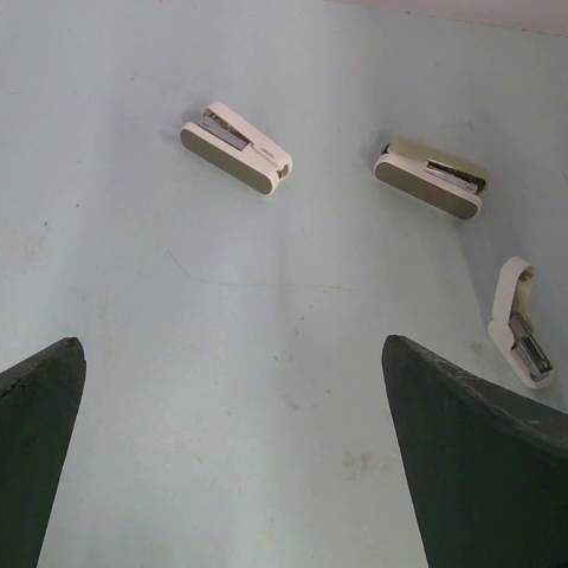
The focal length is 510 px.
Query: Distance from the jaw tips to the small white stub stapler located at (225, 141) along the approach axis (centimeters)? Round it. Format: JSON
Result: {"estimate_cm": 32}
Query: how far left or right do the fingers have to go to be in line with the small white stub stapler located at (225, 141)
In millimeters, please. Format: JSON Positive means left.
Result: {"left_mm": 11}
